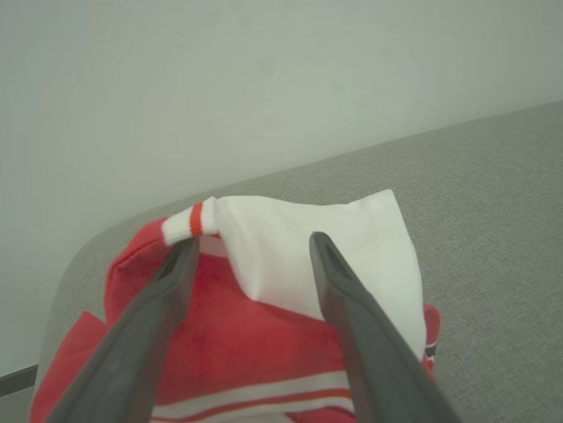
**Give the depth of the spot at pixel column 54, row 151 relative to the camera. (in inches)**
12.3

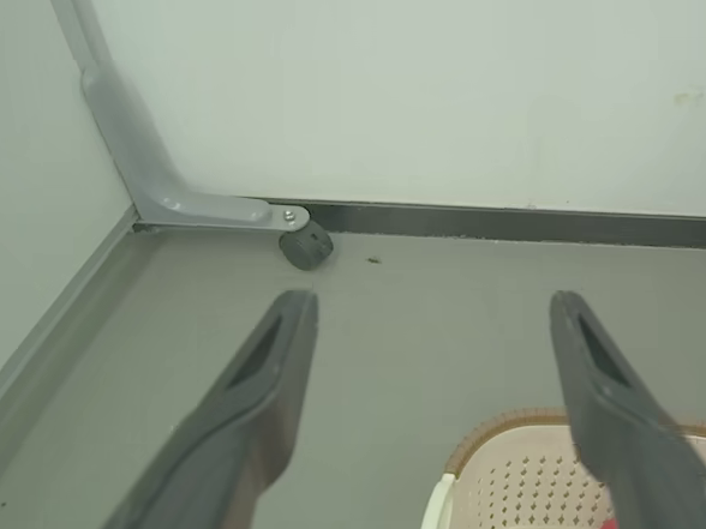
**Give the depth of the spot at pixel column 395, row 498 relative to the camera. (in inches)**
20.1

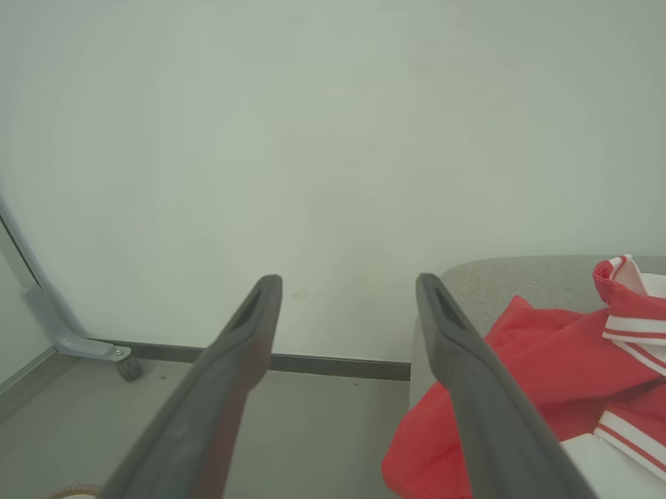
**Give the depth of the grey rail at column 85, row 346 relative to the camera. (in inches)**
32.3

